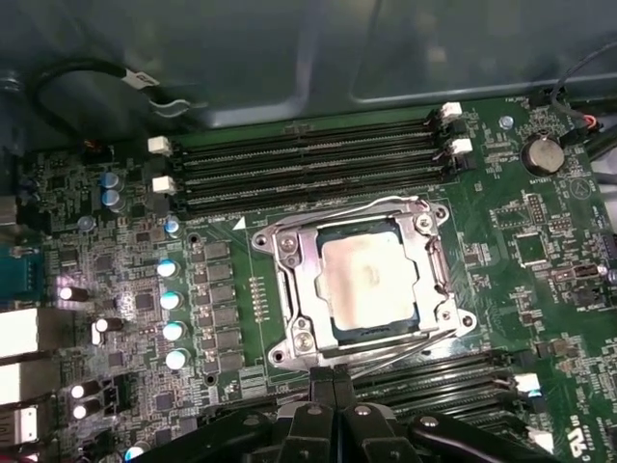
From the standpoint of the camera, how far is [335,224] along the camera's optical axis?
188mm

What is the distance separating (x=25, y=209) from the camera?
0.542ft

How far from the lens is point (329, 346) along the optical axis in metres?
0.175

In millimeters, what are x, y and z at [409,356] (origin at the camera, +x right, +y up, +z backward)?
(49, -57, -181)

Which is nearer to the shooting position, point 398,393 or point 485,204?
point 398,393

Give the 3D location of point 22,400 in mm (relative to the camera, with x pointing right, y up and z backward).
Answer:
(-107, -63, -143)

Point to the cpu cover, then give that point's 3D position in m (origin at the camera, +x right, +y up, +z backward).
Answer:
[425,275], at (0.058, -0.019, -0.186)

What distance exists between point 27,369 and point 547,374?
0.759 feet

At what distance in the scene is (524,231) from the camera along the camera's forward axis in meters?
0.203

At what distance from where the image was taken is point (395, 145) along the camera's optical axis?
20.2cm

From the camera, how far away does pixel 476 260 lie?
0.196 m

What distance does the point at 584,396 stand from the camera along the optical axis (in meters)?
0.186

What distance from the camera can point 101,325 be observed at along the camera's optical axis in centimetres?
16.4

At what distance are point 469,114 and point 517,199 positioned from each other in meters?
0.054

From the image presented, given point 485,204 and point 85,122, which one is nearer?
point 85,122

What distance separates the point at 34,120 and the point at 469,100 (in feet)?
0.717

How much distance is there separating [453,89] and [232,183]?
5.09 inches

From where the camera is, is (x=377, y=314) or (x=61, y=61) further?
(x=377, y=314)
